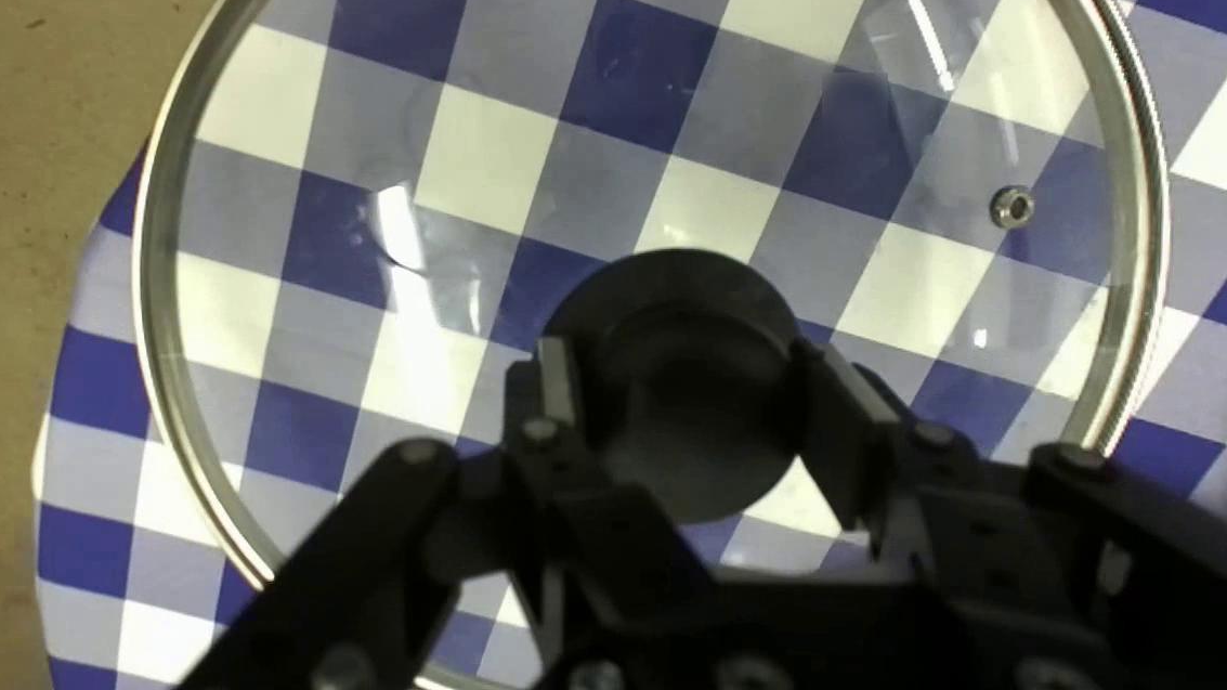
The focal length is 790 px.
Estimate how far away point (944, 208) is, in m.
0.282
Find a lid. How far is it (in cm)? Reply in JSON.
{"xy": [503, 98], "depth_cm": 27.7}
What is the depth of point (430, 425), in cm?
32.5
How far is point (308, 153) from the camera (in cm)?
28.9
